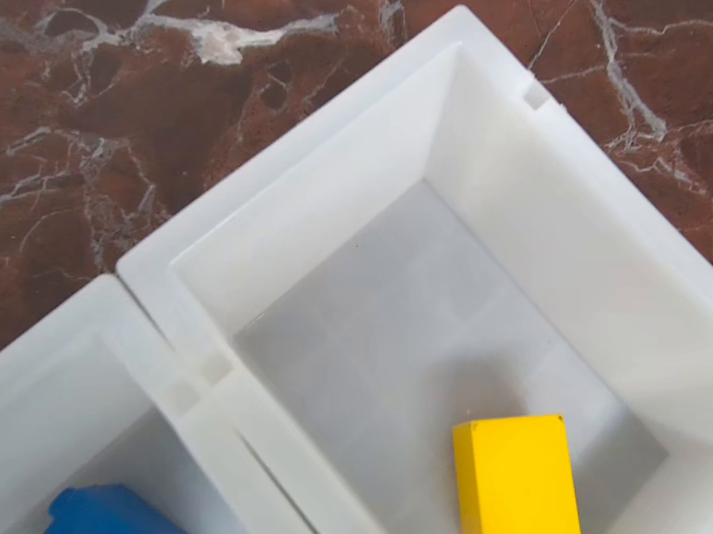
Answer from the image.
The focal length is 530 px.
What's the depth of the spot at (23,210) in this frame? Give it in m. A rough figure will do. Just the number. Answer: 0.23
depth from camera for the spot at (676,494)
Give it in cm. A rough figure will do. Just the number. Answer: 18
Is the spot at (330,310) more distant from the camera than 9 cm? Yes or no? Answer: yes
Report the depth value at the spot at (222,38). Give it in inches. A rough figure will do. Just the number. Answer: 10
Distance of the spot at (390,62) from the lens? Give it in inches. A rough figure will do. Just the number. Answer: 6
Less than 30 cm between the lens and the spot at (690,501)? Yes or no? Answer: yes
